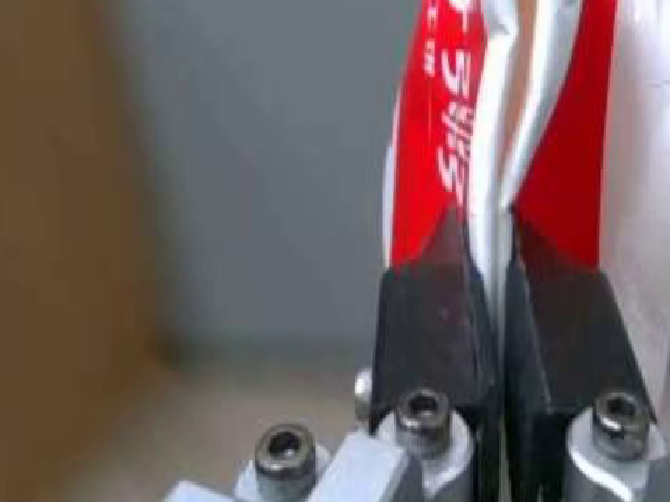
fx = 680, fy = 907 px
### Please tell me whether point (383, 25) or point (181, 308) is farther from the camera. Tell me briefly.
Probably point (181, 308).

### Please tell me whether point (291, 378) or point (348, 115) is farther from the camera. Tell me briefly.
Probably point (291, 378).

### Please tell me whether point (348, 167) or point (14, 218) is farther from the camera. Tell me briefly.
Probably point (348, 167).

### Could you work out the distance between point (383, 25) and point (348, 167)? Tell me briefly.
Approximately 13.0 cm.

